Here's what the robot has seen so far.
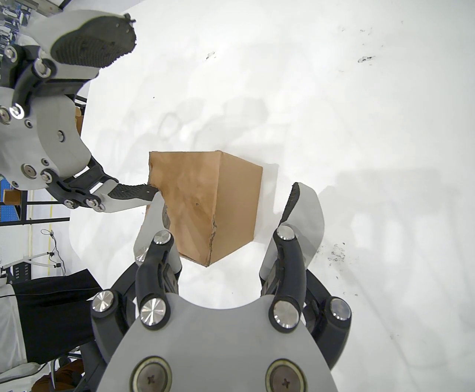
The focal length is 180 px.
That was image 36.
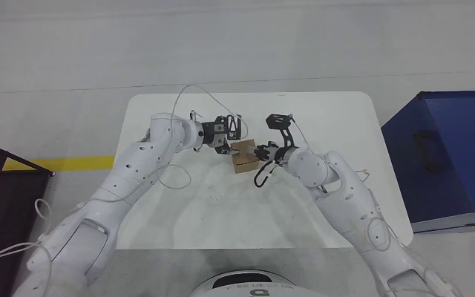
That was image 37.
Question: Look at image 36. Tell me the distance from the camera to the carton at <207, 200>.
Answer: 12.0 cm.

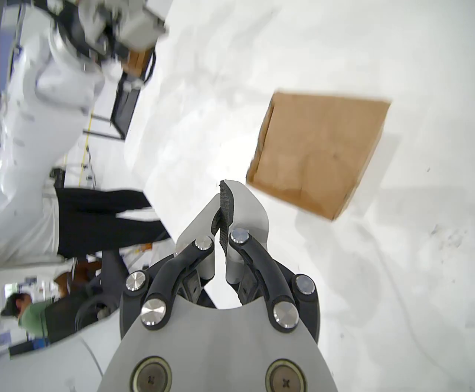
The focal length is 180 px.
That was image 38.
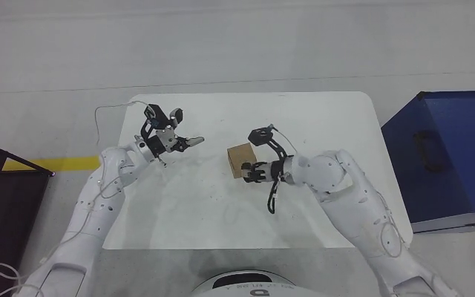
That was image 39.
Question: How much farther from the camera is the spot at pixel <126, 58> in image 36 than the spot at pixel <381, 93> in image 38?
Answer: 17.4 cm.

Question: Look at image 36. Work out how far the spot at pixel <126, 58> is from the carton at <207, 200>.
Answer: 38.4 cm.

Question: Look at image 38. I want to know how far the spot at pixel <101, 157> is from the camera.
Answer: 202.6 cm.

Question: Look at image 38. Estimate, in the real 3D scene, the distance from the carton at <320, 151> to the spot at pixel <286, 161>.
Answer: 2.7 cm.

